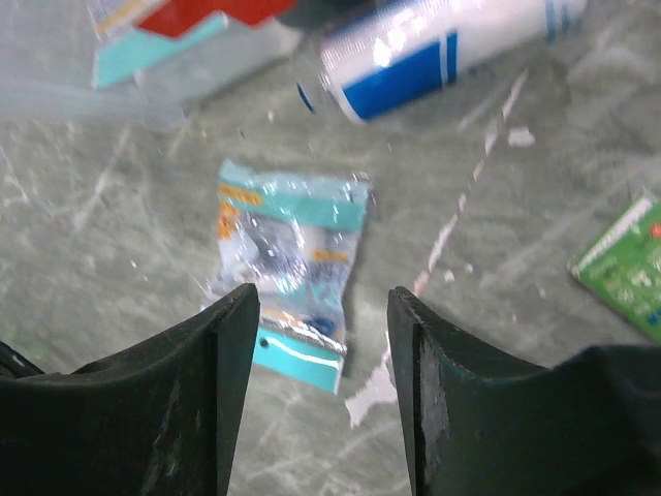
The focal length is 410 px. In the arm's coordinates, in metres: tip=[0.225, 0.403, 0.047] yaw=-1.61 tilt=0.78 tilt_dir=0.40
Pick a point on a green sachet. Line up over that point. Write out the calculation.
Green sachet: pixel (625, 262)
Spot straight below the gripper: (362, 268)
Gap right in the picture ≈ 0.093 m
Gap up in the picture ≈ 0.016 m
Picture right, in the arm's axes = (cos(yaw), sin(yaw)) = (cos(-1.61), sin(-1.61)) = (-0.039, -0.999)
Picture up, in the arm's axes = (-sin(yaw), cos(yaw)) = (0.999, -0.039)
Move = gap right × picture right + gap up × picture up = 0.093 × (-0.039, -0.999) + 0.016 × (0.999, -0.039) = (0.012, -0.094) m
Target = tip + move = (0.225, 0.403) + (0.012, -0.094) = (0.237, 0.309) m
Length of the move = √(0.012² + (-0.094)²) = 0.095 m
Lined up before the move (within 0.02 m)? 0.095 ≥ 0.02, so no
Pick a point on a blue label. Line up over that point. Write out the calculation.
Blue label: pixel (435, 52)
Spot straight below the gripper: (362, 268)
Gap right in the picture ≈ 0.033 m
Gap up in the picture ≈ 0.081 m
Picture right, in the arm's axes = (cos(yaw), sin(yaw)) = (cos(-1.61), sin(-1.61)) = (-0.039, -0.999)
Picture up, in the arm's axes = (-sin(yaw), cos(yaw)) = (0.999, -0.039)
Move = gap right × picture right + gap up × picture up = 0.033 × (-0.039, -0.999) + 0.081 × (0.999, -0.039) = (0.080, -0.036) m
Target = tip + move = (0.225, 0.403) + (0.080, -0.036) = (0.305, 0.367) m
Length of the move = √(0.080² + (-0.036)²) = 0.088 m
Lined up before the move (within 0.02 m)? 0.088 ≥ 0.02, so no
